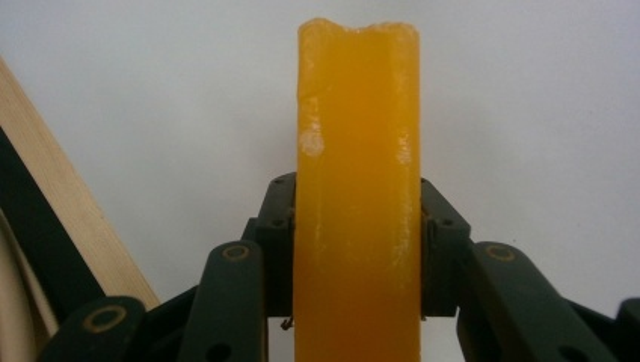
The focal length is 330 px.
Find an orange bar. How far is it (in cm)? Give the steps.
Location: (356, 258)
Opposite edges: (296, 190), (418, 191)
Size in the image = √((418 − 296)² + (191 − 190)²) = 122 px
Physical size ≈ 2.9 cm
Distance from the camera = focal length × physical size ÷ size in the image = 330 × 2.9 ÷ 122 = 7.8 cm
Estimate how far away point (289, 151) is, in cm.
16.9
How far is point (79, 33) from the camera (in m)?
0.180
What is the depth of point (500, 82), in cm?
16.8
